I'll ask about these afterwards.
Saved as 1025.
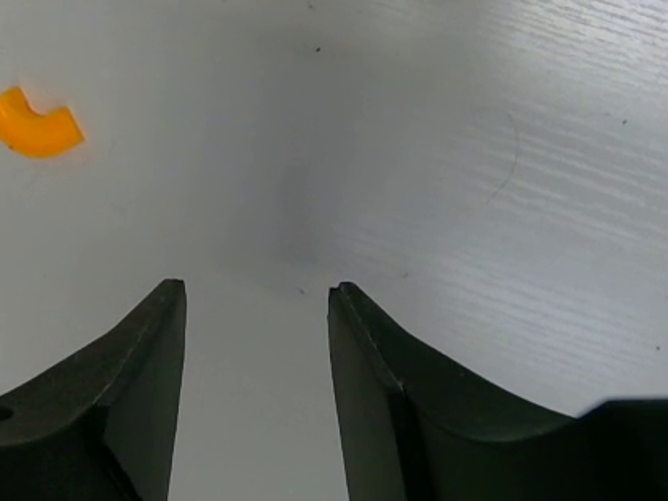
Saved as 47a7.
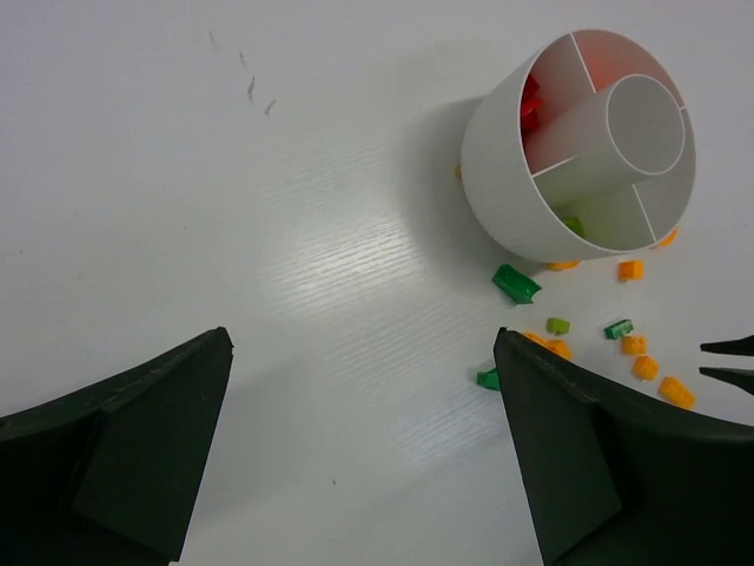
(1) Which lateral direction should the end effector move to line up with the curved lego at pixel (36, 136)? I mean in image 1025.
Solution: left
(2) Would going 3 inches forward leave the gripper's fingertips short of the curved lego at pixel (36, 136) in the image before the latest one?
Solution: yes
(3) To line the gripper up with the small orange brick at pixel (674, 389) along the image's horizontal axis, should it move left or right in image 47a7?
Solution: right
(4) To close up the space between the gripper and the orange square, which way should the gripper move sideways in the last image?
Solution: right
